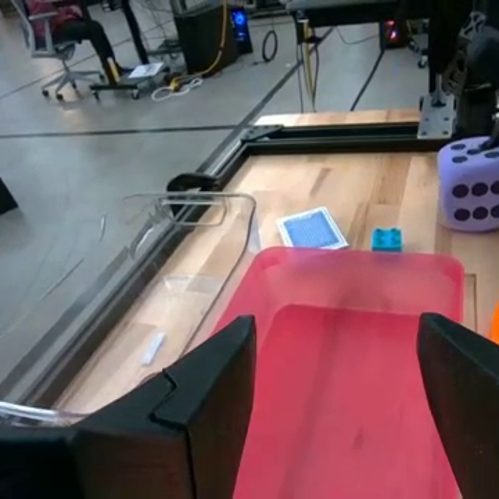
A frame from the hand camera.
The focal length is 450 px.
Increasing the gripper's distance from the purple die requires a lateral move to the left.
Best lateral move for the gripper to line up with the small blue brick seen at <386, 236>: right.
